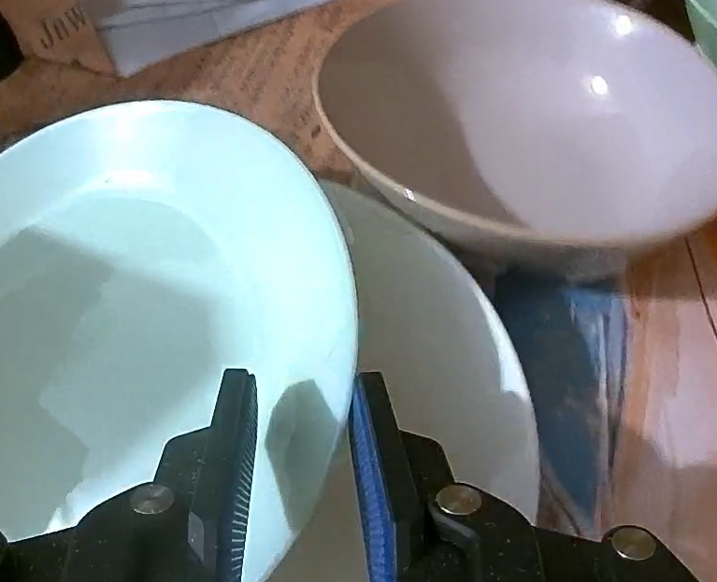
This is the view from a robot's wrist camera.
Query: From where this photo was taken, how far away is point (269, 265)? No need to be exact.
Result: Around 15 centimetres.
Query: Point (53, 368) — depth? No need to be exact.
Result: Its depth is about 16 centimetres.
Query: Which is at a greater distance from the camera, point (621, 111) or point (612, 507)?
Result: It would be point (621, 111).
